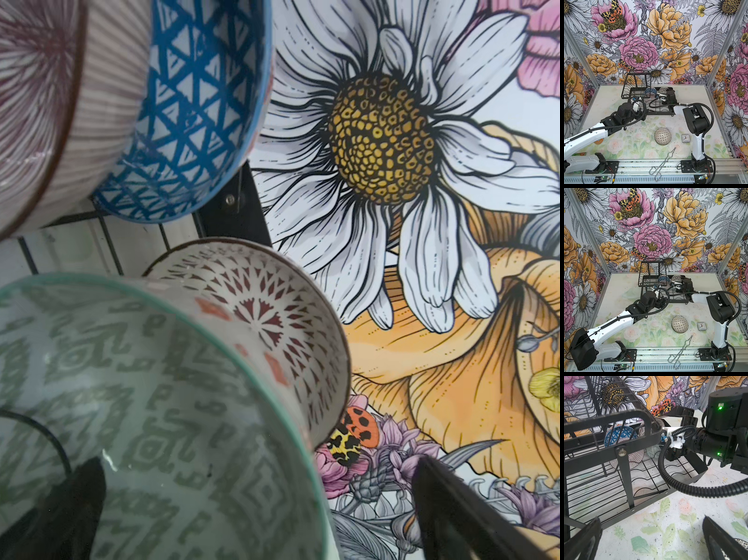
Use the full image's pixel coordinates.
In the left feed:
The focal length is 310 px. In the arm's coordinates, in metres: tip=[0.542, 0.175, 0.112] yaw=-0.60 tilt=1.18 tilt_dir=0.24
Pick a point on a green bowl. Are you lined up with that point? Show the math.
Green bowl: at (136, 397)
Going straight down, the gripper lands at: (103, 454)
Offset right in the image ≈ 0.005 m
Offset up in the image ≈ 0.021 m
Image right, in the arm's axes = (cos(yaw), sin(yaw)) = (cos(-0.60), sin(-0.60)) = (0.825, -0.565)
Image up, in the arm's axes = (-sin(yaw), cos(yaw)) = (0.565, 0.825)
Move = offset right × image right + offset up × image up = 0.005 × (0.825, -0.565) + 0.021 × (0.565, 0.825) = (0.016, 0.015) m
Target = tip + move = (0.542, 0.175) + (0.016, 0.015) = (0.558, 0.190) m
Length of the move = √(0.016² + 0.015²) = 0.022 m
Lined up (within 0.02 m)? 0.022 ≥ 0.02, so no
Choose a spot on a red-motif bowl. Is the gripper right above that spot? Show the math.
Red-motif bowl: at (258, 311)
Going straight down, the gripper lands at: (103, 454)
Offset right in the image ≈ 0.064 m
Offset up in the image ≈ 0.066 m
Image right, in the arm's axes = (cos(yaw), sin(yaw)) = (cos(-0.60), sin(-0.60)) = (0.825, -0.565)
Image up, in the arm's axes = (-sin(yaw), cos(yaw)) = (0.565, 0.825)
Move = offset right × image right + offset up × image up = 0.064 × (0.825, -0.565) + 0.066 × (0.565, 0.825) = (0.090, 0.018) m
Target = tip + move = (0.542, 0.175) + (0.090, 0.018) = (0.632, 0.193) m
Length of the move = √(0.090² + 0.018²) = 0.092 m
Lined up (within 0.02 m)? 0.092 ≥ 0.02, so no
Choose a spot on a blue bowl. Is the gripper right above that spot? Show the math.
Blue bowl: at (200, 111)
Going straight down, the gripper lands at: (103, 454)
Offset right in the image ≈ 0.003 m
Offset up in the image ≈ 0.151 m
Image right, in the arm's axes = (cos(yaw), sin(yaw)) = (cos(-0.60), sin(-0.60)) = (0.825, -0.565)
Image up, in the arm's axes = (-sin(yaw), cos(yaw)) = (0.565, 0.825)
Move = offset right × image right + offset up × image up = 0.003 × (0.825, -0.565) + 0.151 × (0.565, 0.825) = (0.088, 0.123) m
Target = tip + move = (0.542, 0.175) + (0.088, 0.123) = (0.630, 0.298) m
Length of the move = √(0.088² + 0.123²) = 0.151 m
Lined up (within 0.02 m)? 0.151 ≥ 0.02, so no
